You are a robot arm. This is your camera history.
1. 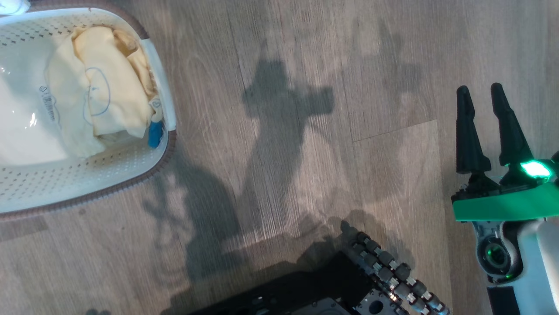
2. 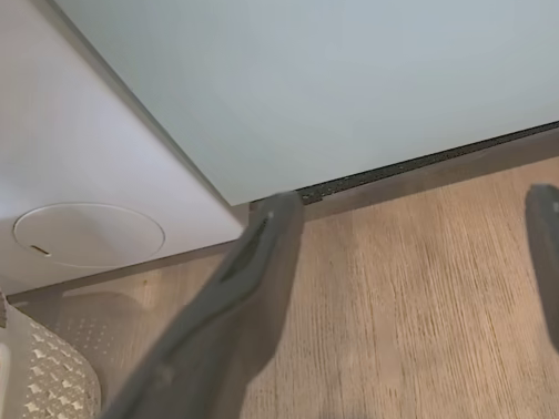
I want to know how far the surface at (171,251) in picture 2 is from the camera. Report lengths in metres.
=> 0.539m
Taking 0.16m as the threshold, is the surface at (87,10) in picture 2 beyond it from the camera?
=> yes
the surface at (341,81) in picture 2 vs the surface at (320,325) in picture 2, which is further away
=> the surface at (320,325) in picture 2
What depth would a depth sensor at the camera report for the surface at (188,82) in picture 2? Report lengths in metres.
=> 0.351m
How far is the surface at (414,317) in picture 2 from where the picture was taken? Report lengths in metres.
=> 0.457m
